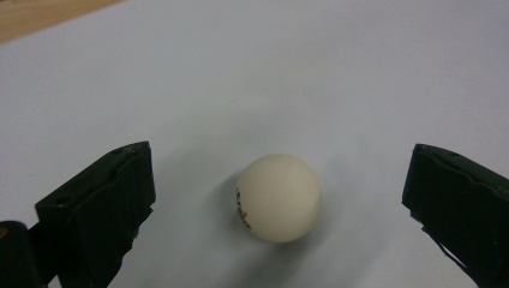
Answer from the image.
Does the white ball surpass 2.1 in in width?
No
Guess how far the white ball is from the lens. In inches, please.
Roughly 4.1 in
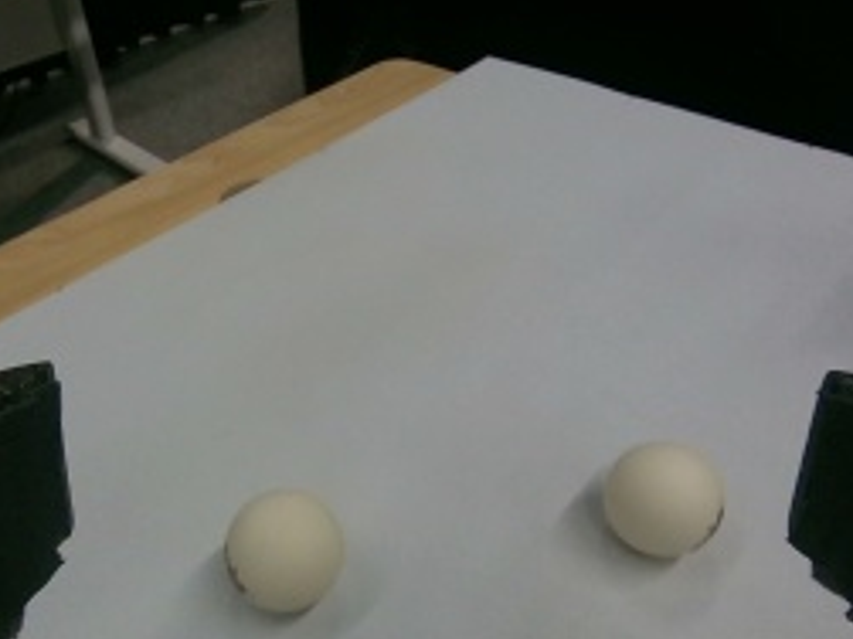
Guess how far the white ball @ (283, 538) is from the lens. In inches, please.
Roughly 9.1 in
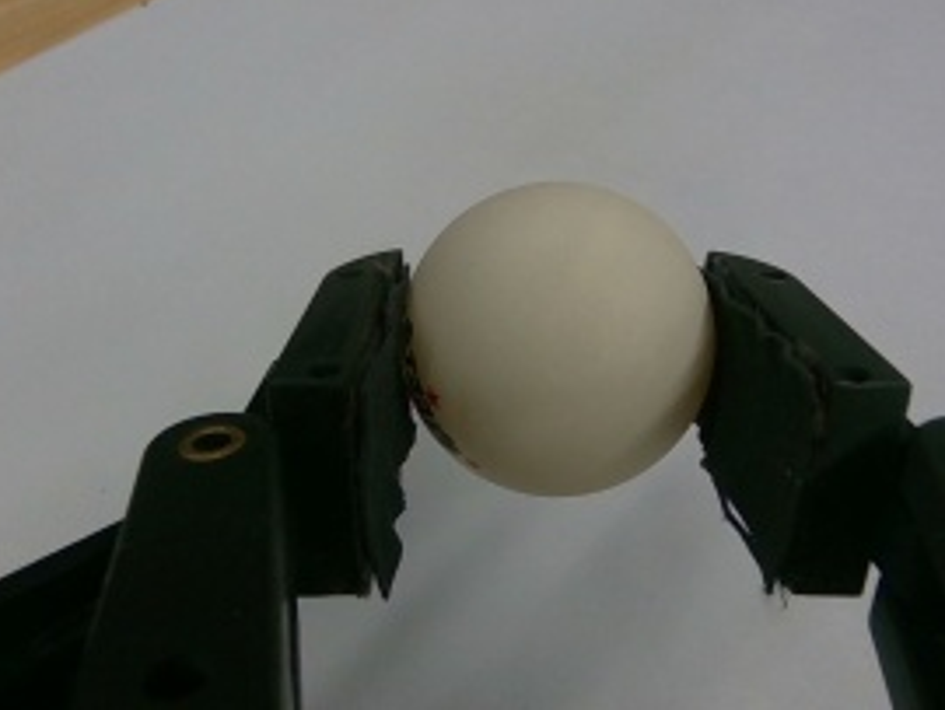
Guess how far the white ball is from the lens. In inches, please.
Roughly 3.5 in
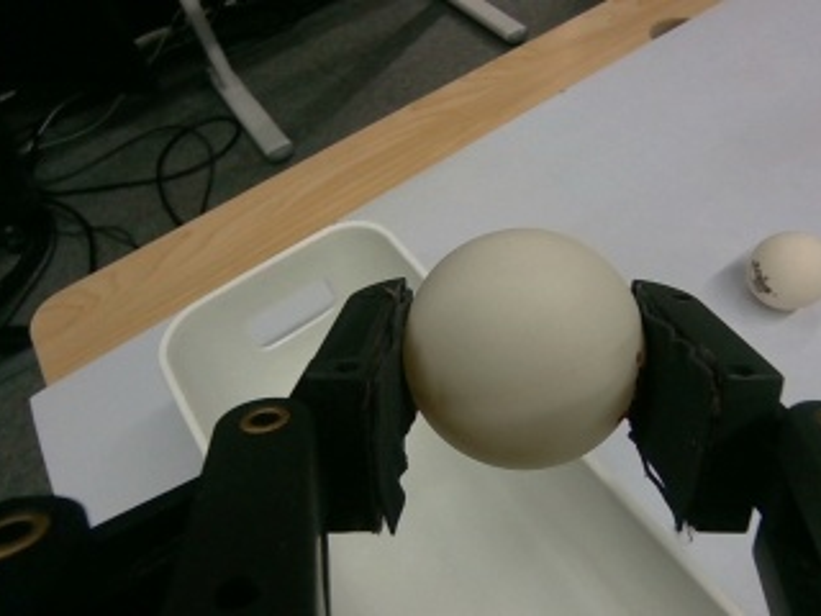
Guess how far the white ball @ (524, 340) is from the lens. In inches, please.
Roughly 3.4 in
